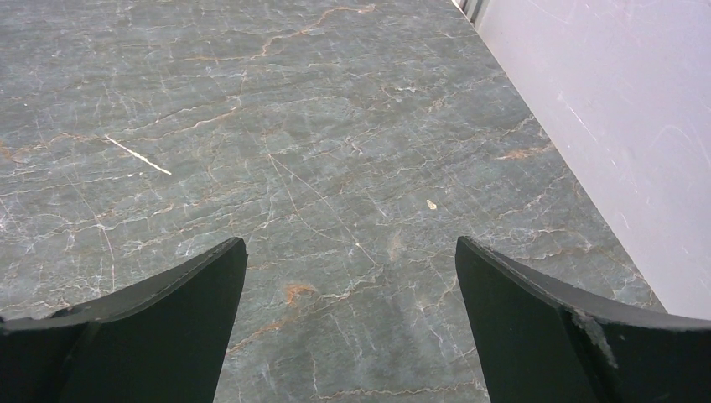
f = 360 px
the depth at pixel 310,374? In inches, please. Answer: The depth is 7.9 in.
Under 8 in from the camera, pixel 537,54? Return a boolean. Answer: False
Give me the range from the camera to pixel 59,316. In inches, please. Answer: The depth is 3.0 in.
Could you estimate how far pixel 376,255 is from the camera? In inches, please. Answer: That's 10.0 in.
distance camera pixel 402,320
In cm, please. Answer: The depth is 22.7 cm.
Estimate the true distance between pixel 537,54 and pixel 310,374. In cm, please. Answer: My estimate is 40.8 cm.
